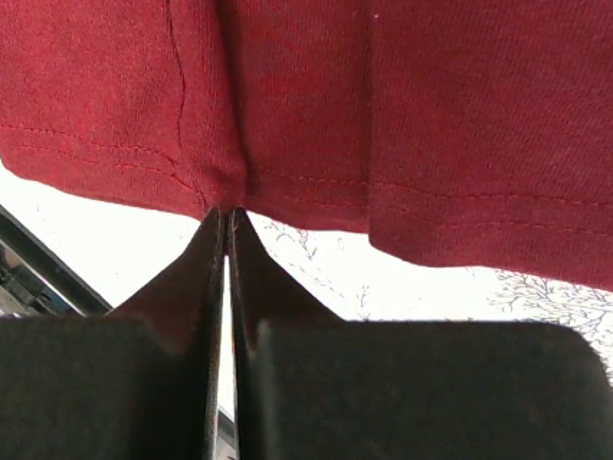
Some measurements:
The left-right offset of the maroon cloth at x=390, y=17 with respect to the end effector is 2.9 cm to the right.
